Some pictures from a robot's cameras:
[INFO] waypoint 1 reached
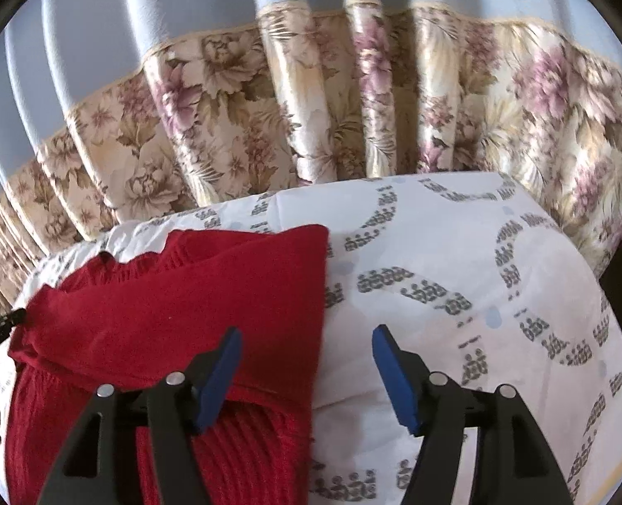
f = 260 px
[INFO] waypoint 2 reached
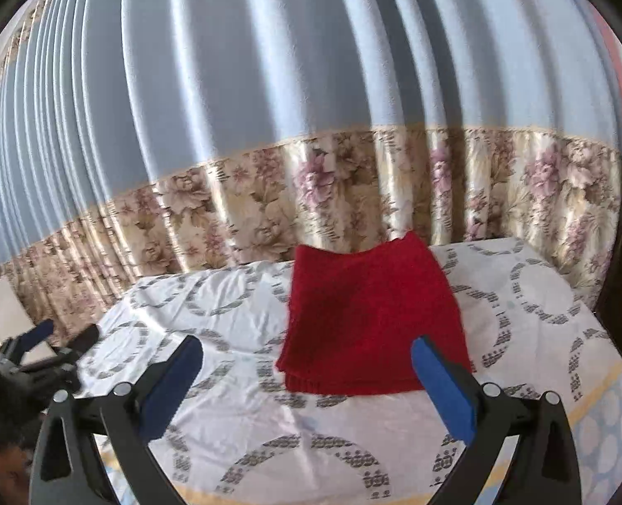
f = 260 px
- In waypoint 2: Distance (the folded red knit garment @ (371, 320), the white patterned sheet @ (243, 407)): 18.2 cm
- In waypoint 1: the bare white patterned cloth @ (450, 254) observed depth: 19.5 cm
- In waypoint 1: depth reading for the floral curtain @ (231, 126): 38.3 cm
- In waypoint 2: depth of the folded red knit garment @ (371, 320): 26.1 cm
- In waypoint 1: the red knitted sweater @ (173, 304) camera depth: 17.1 cm
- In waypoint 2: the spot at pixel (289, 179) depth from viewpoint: 63.7 cm
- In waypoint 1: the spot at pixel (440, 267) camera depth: 18.8 cm
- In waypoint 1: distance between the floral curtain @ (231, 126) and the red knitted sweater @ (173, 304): 33.4 cm
